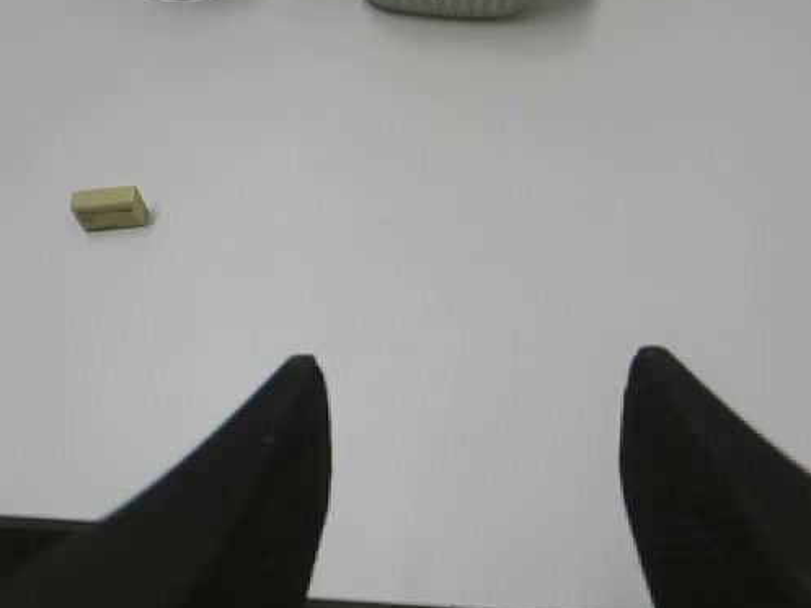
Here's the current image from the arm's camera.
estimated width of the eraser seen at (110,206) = 2.3 cm
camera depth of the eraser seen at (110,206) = 40.8 cm
